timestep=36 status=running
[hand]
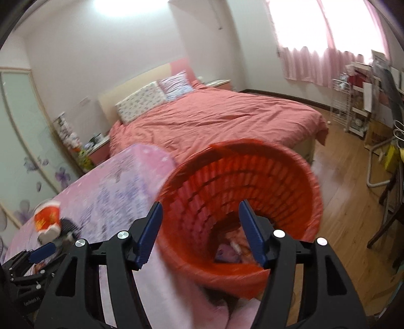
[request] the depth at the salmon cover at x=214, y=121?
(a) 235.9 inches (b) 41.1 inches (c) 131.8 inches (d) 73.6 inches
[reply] b
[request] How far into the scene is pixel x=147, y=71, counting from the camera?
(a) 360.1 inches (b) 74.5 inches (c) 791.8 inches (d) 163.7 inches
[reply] b
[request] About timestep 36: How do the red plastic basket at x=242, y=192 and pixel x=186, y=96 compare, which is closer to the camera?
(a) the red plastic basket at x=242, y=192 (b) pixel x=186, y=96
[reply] a
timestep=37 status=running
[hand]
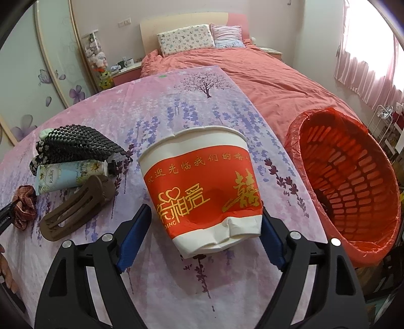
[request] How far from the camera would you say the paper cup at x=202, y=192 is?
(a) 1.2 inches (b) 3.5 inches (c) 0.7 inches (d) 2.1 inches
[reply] b
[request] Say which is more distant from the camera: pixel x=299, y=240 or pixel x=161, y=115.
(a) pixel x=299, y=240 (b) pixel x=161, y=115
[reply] b
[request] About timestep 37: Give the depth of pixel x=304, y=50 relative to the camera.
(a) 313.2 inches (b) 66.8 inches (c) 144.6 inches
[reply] b
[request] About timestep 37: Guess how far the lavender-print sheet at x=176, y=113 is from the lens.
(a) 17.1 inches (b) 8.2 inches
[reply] b
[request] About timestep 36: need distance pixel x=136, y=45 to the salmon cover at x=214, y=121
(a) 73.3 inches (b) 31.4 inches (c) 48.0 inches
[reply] a
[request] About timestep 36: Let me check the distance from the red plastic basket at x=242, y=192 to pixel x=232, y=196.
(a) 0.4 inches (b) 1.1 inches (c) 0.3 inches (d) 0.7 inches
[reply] b
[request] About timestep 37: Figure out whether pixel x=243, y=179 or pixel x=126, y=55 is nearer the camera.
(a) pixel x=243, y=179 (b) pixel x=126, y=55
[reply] a
